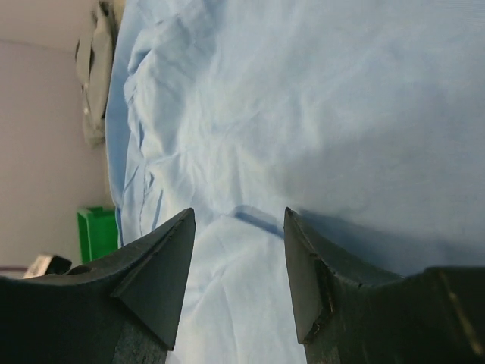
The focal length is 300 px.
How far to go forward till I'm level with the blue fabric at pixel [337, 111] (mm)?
About 28 millimeters.
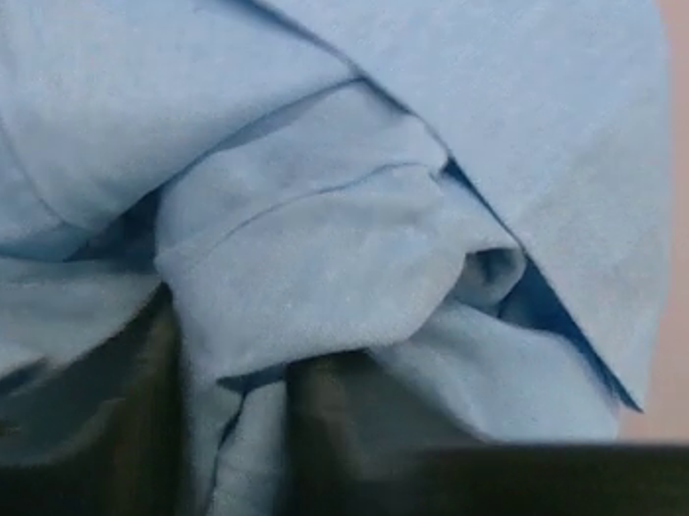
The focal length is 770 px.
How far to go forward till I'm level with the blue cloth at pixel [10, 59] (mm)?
About 17 millimeters.
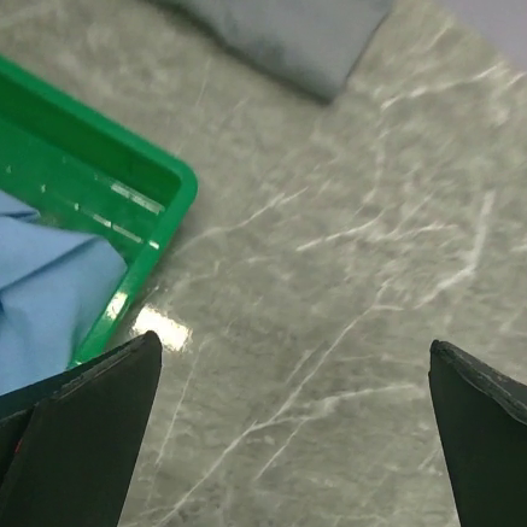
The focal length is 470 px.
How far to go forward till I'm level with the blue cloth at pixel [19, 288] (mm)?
About 98 millimeters.
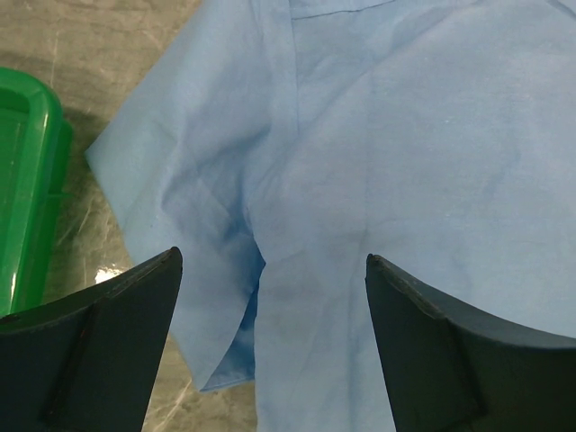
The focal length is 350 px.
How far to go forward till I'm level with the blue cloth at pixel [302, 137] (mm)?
About 137 millimeters.
